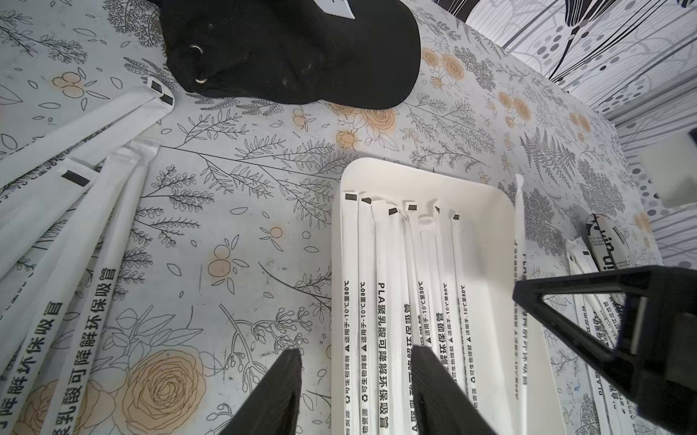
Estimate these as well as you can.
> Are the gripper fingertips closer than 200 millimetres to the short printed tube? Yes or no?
no
